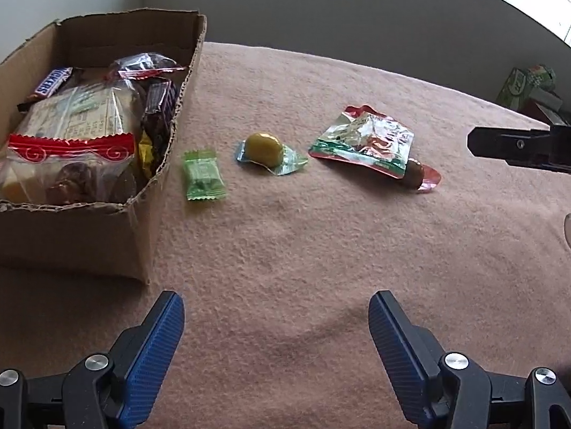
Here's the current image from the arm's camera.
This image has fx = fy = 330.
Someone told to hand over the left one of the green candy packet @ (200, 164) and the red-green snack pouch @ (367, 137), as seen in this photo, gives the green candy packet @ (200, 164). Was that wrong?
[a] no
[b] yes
a
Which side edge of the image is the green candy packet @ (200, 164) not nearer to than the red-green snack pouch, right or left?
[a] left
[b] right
b
